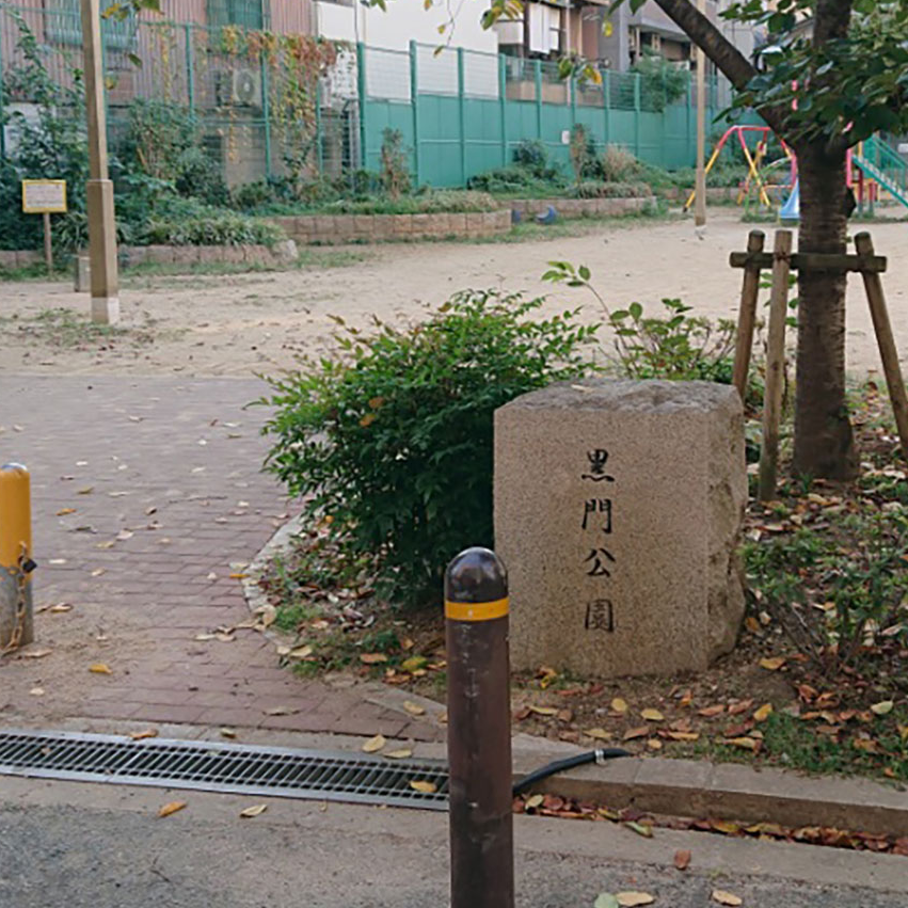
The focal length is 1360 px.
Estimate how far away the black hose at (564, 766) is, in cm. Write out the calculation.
Edges: (511, 791), (624, 748)
Real size ≈ 36.5 cm
Size in pixels = sqrt((624 - 511)^2 + (791 - 748)^2) = 121 px
Depth = focal length * real size / size in pixels = 1360 * 36.5 / 121 = 410.2 cm
